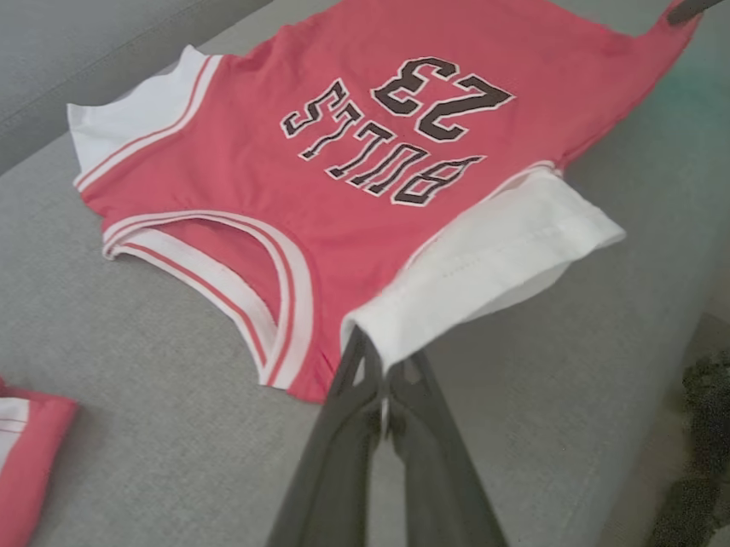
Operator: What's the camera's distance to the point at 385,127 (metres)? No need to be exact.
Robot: 0.31
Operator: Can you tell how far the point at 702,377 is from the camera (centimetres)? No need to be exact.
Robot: 49
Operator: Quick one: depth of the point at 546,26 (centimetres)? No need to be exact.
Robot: 38
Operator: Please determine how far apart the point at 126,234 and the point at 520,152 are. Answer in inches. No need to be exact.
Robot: 10
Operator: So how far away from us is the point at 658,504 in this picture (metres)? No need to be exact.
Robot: 0.50
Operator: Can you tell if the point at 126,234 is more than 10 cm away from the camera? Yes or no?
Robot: Yes
